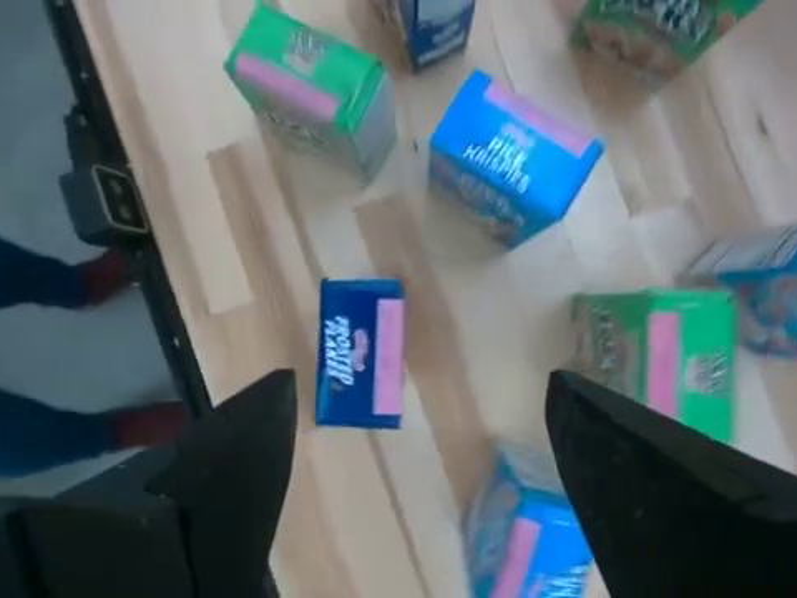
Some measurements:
Which side of the frame, right or left, is free of the green box @ 658,333?
left

In an upside-down mirrored copy of this picture, flipped only top to bottom, which half holds the green box @ 658,333: left or right?
right

